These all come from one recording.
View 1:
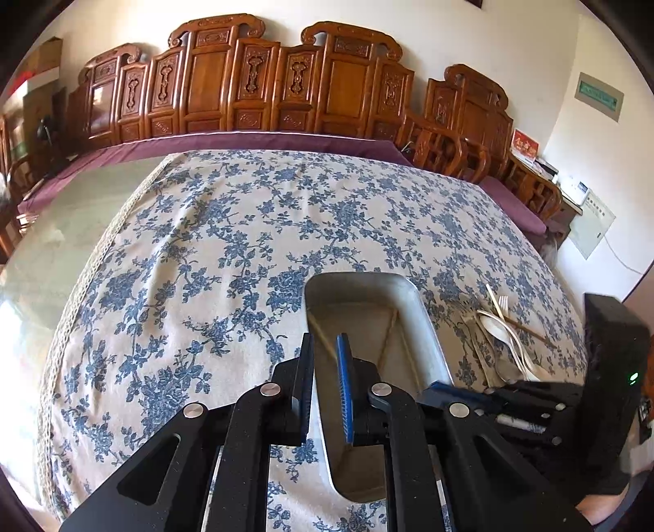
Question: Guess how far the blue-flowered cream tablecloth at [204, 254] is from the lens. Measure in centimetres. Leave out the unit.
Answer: 31.2

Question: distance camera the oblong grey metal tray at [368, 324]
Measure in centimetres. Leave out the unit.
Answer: 28.1

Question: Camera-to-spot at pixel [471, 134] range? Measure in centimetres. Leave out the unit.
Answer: 116.1

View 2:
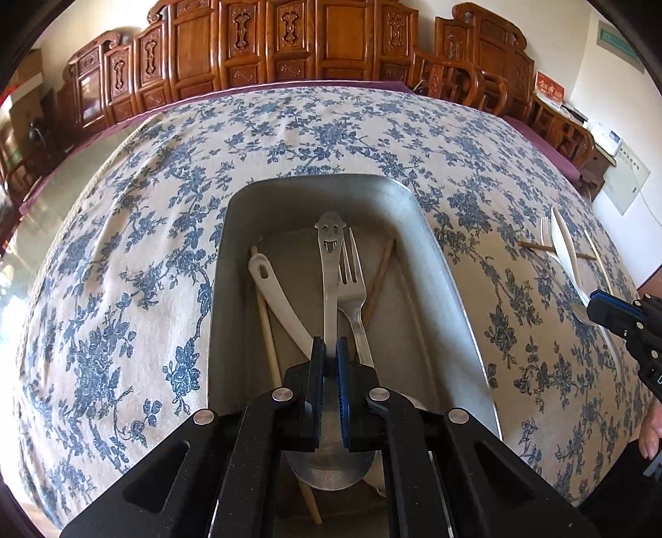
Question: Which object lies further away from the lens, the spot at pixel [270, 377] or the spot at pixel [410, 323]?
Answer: spot at pixel [410, 323]

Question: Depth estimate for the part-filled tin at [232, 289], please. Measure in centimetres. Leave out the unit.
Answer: 13.9

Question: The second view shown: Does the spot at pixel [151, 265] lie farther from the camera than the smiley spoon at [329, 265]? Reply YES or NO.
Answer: YES

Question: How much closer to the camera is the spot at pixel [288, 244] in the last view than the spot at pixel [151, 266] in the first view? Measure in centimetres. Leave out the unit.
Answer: 8.4

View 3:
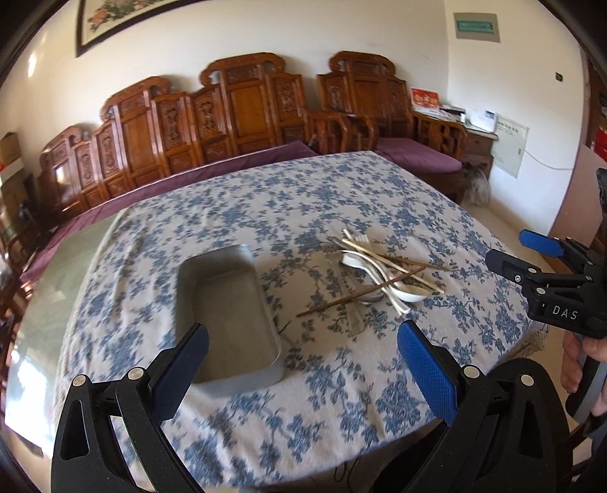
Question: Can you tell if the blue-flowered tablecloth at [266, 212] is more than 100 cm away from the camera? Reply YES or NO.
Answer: NO

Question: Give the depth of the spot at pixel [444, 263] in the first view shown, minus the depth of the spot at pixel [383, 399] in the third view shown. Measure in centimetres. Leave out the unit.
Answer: 16.7

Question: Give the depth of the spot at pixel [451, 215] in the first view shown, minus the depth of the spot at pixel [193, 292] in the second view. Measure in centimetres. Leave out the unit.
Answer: 34.2

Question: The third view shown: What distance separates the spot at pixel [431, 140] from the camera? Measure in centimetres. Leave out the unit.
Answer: 124.1

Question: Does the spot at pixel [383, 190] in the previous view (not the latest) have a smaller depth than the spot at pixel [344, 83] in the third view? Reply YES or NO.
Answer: YES

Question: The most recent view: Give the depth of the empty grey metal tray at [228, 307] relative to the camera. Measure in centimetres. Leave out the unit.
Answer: 33.1

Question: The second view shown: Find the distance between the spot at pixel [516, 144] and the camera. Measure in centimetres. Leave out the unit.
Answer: 40.4

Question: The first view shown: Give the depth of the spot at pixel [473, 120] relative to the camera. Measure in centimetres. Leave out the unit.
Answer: 110.8

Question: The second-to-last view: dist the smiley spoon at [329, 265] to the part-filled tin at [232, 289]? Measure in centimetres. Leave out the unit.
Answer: 6.1

